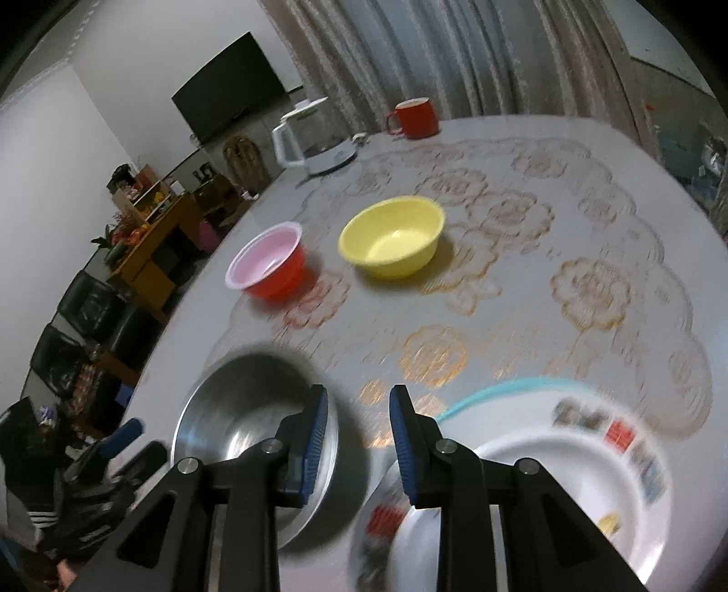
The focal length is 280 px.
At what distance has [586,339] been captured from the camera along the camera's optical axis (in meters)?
0.17

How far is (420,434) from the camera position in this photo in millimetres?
85

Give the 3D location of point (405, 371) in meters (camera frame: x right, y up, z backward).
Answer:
(0.039, -0.044, -0.224)

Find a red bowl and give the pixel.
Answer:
[269,269]

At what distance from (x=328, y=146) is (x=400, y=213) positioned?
373 mm

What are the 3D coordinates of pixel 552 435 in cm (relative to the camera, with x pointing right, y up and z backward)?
(11.3, -6.8, -12.2)

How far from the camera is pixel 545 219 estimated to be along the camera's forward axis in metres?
0.26

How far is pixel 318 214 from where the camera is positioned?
18.03 inches

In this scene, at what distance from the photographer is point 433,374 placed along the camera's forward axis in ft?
0.70

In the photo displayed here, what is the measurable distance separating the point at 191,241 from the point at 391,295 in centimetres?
291.1

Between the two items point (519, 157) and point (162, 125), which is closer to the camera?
point (519, 157)

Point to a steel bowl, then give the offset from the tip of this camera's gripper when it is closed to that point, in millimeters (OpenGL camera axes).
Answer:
(237,424), offset (-121, -69, -116)

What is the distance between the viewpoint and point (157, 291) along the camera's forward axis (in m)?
2.17

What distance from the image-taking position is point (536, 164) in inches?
13.06

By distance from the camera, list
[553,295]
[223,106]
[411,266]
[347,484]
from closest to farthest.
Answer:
[347,484] < [553,295] < [411,266] < [223,106]

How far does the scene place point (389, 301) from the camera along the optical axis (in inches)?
10.91

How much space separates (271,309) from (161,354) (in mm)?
257

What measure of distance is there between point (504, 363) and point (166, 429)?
0.40 metres

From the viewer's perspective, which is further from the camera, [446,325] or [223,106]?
[223,106]

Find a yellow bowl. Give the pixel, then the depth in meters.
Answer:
[394,237], 0.331 meters
